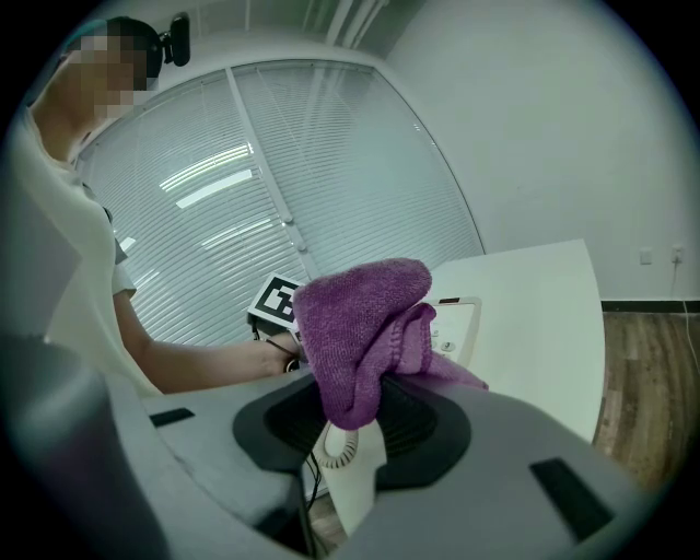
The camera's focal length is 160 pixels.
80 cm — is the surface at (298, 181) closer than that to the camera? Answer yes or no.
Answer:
yes
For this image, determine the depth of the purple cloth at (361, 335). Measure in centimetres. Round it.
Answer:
roughly 8 cm
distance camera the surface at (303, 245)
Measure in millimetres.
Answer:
roughly 533 mm
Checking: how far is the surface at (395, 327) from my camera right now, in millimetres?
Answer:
roughly 83 mm
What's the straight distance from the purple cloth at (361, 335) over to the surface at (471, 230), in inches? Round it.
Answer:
roughly 50 in
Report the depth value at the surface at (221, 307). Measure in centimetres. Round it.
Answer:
roughly 45 cm
